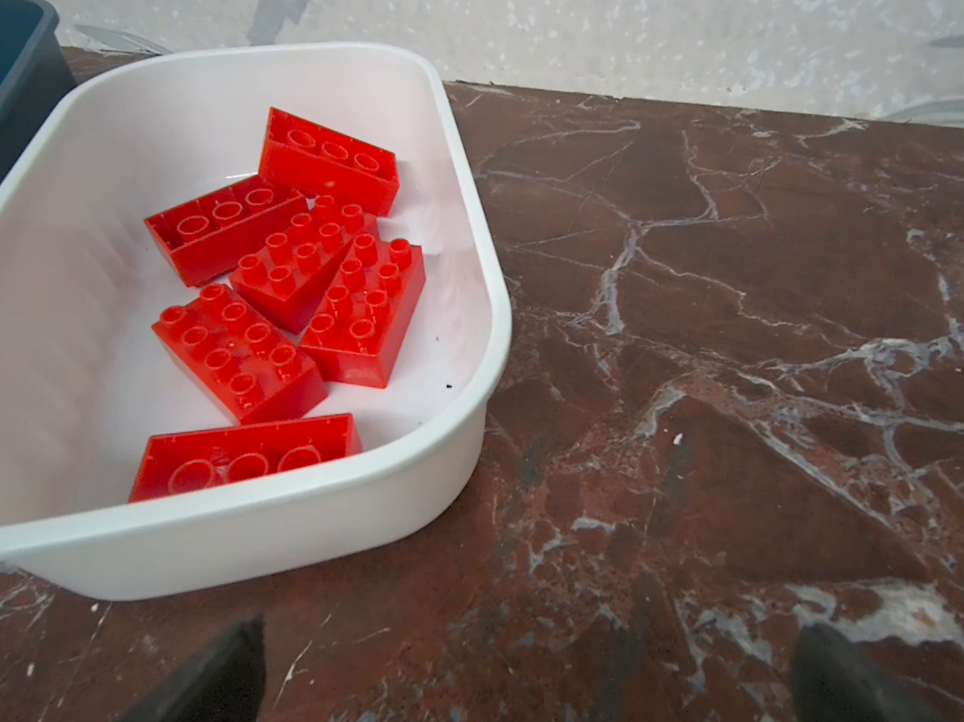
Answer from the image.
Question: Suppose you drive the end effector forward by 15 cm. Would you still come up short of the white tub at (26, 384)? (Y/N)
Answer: N

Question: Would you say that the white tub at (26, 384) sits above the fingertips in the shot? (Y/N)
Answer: Y

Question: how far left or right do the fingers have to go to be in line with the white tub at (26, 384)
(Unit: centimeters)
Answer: left 15.5 cm

